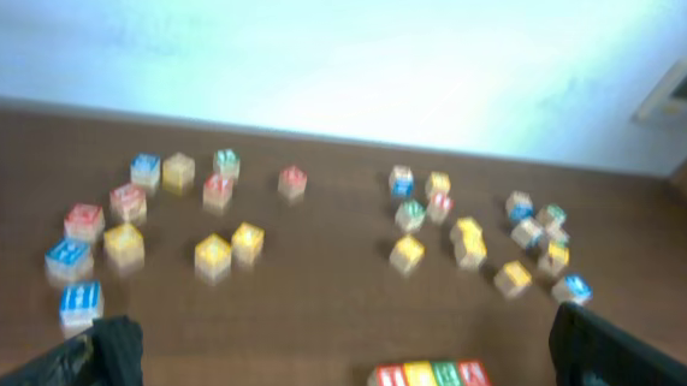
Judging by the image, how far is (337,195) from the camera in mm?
619

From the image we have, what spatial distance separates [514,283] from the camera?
0.54 meters

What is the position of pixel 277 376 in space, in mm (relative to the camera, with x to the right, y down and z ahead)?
(-66, 183, 384)

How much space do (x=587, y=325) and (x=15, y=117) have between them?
739 millimetres

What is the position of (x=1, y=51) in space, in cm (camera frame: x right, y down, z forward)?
(-50.6, -21.0, 56.3)

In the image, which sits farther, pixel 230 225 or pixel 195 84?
pixel 195 84

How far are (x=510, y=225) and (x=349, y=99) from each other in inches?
14.03

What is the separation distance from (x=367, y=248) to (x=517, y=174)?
42.4cm

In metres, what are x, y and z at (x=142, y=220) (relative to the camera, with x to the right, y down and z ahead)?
(-0.253, 0.035, 0.484)

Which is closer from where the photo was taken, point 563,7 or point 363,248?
point 363,248

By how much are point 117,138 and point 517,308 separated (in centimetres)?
63.4

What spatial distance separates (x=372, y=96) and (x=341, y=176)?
165 millimetres

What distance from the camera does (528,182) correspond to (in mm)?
793

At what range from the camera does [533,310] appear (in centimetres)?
54.0

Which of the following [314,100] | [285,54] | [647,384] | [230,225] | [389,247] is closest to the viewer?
[647,384]

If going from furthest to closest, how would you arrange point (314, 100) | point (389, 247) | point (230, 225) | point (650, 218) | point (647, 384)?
point (650, 218)
point (314, 100)
point (389, 247)
point (230, 225)
point (647, 384)

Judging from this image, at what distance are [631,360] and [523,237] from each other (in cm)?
62.4

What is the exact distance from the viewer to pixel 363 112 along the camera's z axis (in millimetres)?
728

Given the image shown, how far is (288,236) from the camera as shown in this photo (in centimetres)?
52.9

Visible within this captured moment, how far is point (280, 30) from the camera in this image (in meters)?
0.61

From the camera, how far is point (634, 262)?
0.68 metres

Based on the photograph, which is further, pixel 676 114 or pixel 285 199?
pixel 676 114

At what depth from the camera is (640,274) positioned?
0.66 metres
